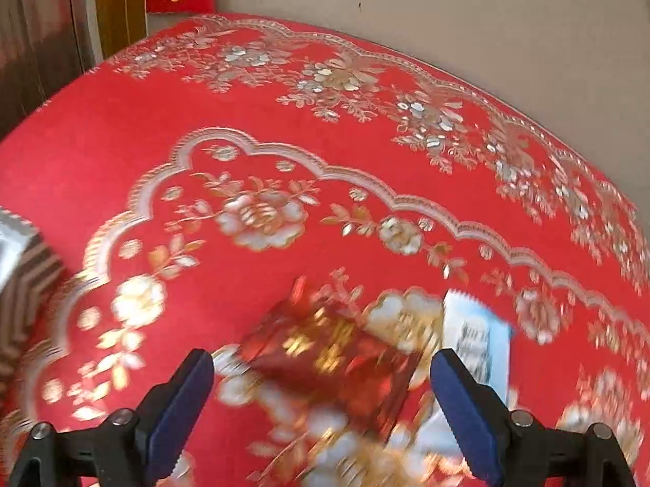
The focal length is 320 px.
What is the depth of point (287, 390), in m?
0.135
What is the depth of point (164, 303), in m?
0.142
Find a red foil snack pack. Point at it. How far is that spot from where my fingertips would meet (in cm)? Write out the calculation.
Where the fingertips would meet: pixel (320, 352), depth ≈ 13.1 cm
Red foil snack pack: pixel (305, 347), depth ≈ 12.3 cm
Ahead = object depth - fingertip depth = 12.3 - 13.1 = -0.8 cm
Right of the fingertips ≈ -0.6 cm
Down from the fingertips ≈ -0.4 cm
Straight-line distance = sqrt(ahead^2 + right^2 + down^2) = sqrt((-0.8)^2 + (-0.6)^2 + (-0.4)^2) = 1.1 cm
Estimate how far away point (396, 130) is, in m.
0.249
